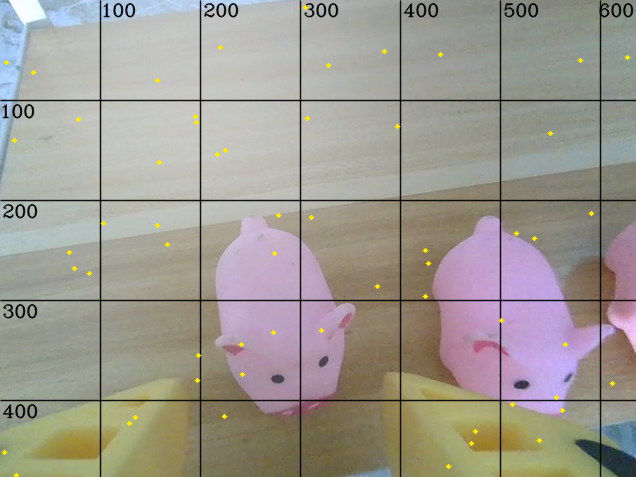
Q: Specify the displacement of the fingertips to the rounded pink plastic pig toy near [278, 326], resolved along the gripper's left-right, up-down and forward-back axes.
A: 0.1 centimeters left, then 1.1 centimeters up, then 1.0 centimeters forward
